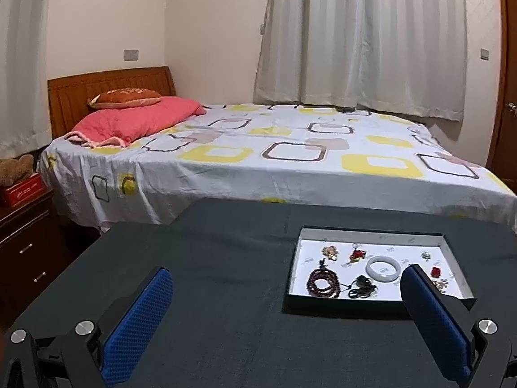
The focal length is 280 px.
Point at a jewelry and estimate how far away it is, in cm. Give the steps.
Position in the image: (323, 273)
Endpoints: (308, 278), (338, 278)
Size in the image = 338 - 308 = 30 px
True size ~ 5.4 cm
Distance = focal length * true size / size in the image = 280 * 5.4 / 30 = 50.4 cm
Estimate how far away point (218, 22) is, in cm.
195.1
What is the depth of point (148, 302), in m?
0.083
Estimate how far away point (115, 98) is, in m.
1.259
